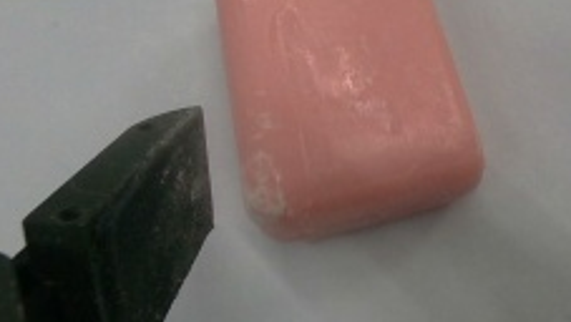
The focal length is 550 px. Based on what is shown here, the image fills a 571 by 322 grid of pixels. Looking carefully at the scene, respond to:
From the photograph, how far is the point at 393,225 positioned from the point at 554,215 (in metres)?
0.039

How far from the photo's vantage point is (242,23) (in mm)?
129

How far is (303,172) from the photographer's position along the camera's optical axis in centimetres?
11.5

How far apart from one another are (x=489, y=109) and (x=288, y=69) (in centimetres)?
5.5

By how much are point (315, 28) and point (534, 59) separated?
2.43 inches

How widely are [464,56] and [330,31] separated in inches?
1.70

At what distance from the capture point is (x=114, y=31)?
0.562 ft

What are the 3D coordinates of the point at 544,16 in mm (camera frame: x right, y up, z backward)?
(72, 40, -140)

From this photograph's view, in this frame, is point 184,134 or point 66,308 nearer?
point 66,308

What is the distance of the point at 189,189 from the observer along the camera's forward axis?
0.094 metres

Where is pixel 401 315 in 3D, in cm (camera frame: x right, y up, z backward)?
(2.7, -3.6, -12.7)

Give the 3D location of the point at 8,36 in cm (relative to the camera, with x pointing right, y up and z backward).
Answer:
(-8.3, 3.9, -18.0)

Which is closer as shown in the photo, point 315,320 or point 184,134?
point 184,134

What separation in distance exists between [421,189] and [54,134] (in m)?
0.105

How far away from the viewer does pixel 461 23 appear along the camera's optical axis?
0.146 meters

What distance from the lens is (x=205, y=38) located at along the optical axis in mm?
163

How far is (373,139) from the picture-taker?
114 mm

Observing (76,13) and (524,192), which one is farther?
(76,13)

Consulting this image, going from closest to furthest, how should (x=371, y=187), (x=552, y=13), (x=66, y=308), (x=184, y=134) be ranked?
1. (x=66, y=308)
2. (x=184, y=134)
3. (x=371, y=187)
4. (x=552, y=13)

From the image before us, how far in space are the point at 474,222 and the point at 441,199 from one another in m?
0.015

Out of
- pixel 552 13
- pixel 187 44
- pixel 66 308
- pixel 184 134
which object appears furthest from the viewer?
pixel 187 44

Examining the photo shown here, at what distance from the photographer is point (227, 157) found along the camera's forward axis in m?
0.150

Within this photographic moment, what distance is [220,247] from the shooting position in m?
0.143
